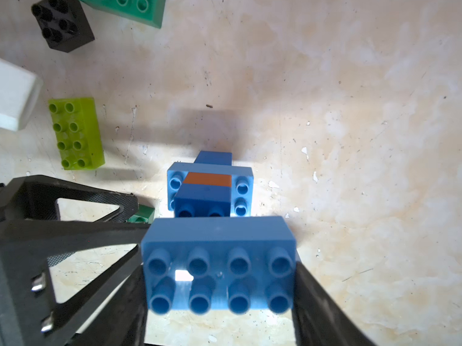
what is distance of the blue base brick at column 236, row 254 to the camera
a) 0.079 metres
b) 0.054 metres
a) 0.079 metres
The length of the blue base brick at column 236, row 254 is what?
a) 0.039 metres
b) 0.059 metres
b) 0.059 metres
